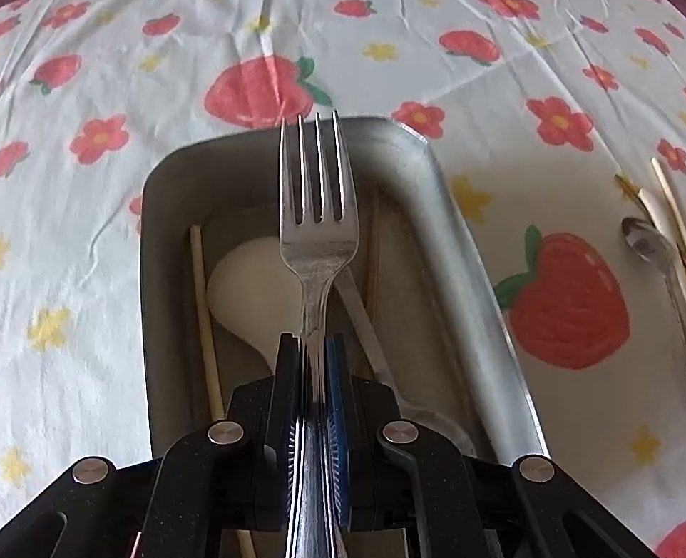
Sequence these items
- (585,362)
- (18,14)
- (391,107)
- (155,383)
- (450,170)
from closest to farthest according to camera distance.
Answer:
(155,383) < (585,362) < (450,170) < (391,107) < (18,14)

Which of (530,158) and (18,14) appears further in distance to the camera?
(18,14)

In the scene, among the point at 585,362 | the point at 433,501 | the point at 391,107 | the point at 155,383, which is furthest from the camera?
the point at 391,107

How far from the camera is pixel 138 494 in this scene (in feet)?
0.222

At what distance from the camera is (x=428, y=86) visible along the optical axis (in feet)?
0.894

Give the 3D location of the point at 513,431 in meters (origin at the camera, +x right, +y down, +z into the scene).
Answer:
(0.061, 0.055, 0.142)

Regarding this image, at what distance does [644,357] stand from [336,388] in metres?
0.189

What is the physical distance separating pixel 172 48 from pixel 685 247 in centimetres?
39.9

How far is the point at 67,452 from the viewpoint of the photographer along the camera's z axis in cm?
15.9

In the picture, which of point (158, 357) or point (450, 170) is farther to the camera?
point (450, 170)

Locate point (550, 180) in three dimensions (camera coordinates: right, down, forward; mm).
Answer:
(126, -56, 240)

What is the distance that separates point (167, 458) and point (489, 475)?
0.060m

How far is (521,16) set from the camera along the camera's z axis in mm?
334

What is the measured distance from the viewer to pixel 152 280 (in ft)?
0.493

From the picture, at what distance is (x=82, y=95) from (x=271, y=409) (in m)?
0.297

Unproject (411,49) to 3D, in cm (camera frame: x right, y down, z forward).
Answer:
(5.4, -16.9, 29.2)

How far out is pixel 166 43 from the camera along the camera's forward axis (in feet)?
0.954

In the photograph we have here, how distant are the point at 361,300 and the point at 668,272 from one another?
192 mm

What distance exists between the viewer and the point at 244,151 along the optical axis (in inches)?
7.08

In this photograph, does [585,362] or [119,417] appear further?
[585,362]

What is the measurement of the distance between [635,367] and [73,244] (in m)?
0.306

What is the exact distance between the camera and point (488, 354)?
15.4 cm

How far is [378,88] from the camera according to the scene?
0.269 m
